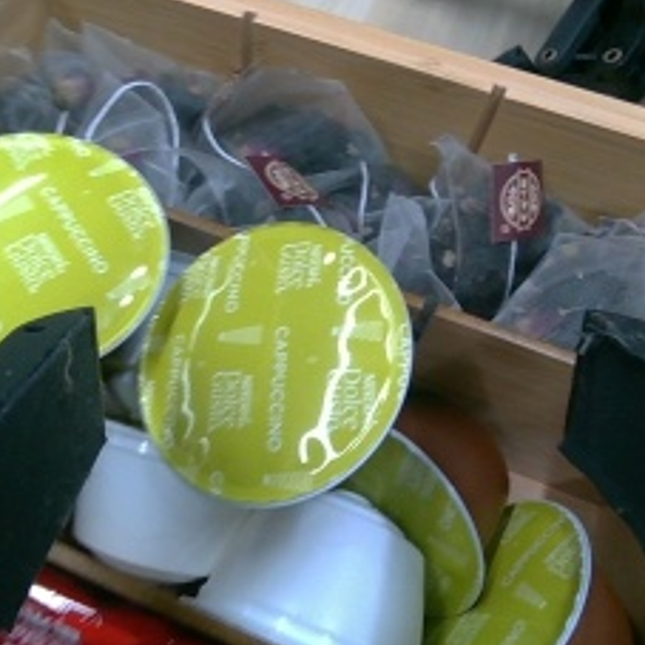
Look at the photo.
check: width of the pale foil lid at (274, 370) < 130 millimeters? yes
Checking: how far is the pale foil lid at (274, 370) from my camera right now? Along the camera's viewing axis, the pale foil lid at (274, 370) is 11.1 centimeters out.
